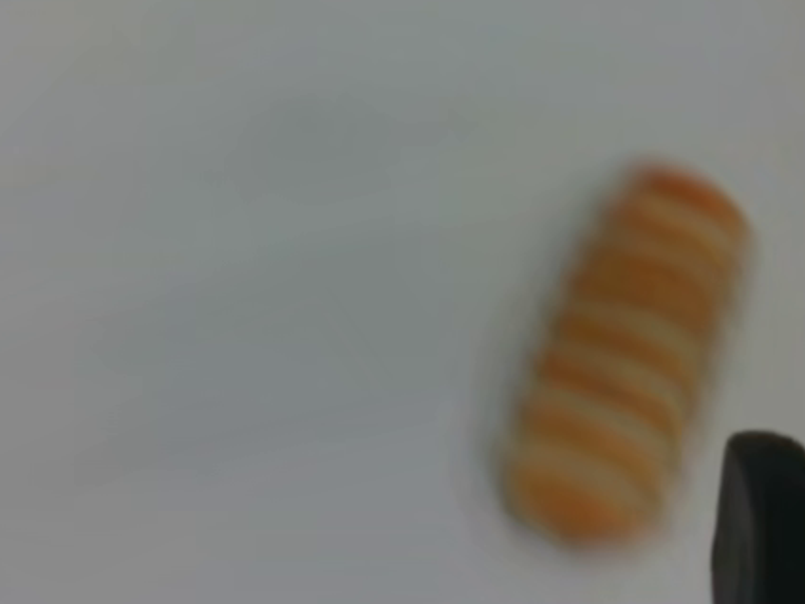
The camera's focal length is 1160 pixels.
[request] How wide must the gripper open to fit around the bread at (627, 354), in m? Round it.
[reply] Just about 0.06 m.
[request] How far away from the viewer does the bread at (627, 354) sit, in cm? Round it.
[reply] Close to 41 cm.
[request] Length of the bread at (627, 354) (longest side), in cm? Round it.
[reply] Looks like 15 cm.
